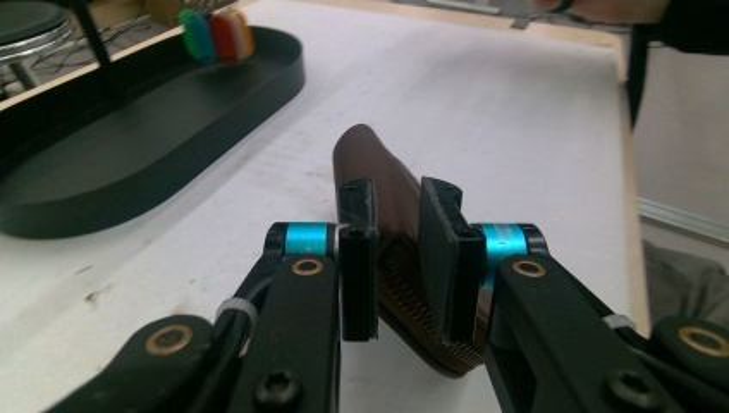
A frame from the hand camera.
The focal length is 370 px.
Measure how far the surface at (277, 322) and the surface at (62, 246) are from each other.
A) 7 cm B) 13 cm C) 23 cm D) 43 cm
C
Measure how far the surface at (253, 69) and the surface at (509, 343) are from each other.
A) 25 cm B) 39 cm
B
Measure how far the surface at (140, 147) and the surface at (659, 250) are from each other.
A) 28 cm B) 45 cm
B
